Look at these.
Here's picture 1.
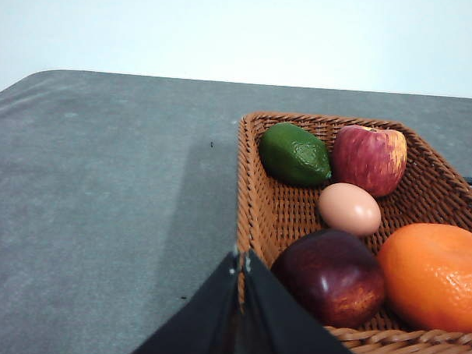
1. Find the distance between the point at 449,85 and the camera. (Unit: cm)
In this image, the depth of the point at 449,85 is roughly 71.3 centimetres.
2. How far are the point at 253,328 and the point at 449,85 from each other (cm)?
distance from the point at 253,328 to the point at 449,85 is roughly 78.6 centimetres
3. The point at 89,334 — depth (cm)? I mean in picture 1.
Along the camera's viewing axis, the point at 89,334 is 22.9 centimetres out.
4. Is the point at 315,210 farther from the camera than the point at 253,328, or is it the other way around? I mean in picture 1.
As for the point at 315,210 and the point at 253,328, the farther away is the point at 315,210.
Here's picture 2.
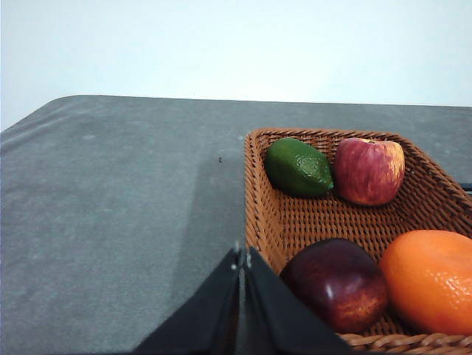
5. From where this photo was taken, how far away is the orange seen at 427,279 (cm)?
The orange seen at 427,279 is at a depth of 20.8 centimetres.
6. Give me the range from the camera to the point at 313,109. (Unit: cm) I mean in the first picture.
The distance between the lens and the point at 313,109 is 60.9 centimetres.
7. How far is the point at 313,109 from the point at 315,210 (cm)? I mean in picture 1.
The point at 315,210 lies at a distance from the point at 313,109 of about 31.0 centimetres.
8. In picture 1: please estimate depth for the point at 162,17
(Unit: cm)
In camera coordinates, the point at 162,17 has a depth of 63.8 centimetres.
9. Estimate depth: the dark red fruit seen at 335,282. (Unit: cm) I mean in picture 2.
The dark red fruit seen at 335,282 has a depth from the camera of 19.9 centimetres.
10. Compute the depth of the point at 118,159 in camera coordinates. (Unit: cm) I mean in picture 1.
Along the camera's viewing axis, the point at 118,159 is 41.8 centimetres out.
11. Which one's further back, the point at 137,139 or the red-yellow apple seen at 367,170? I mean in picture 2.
For the point at 137,139 versus the red-yellow apple seen at 367,170, the deeper object is the point at 137,139.
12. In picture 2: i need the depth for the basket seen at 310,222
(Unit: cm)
The distance between the lens and the basket seen at 310,222 is 34.0 centimetres.
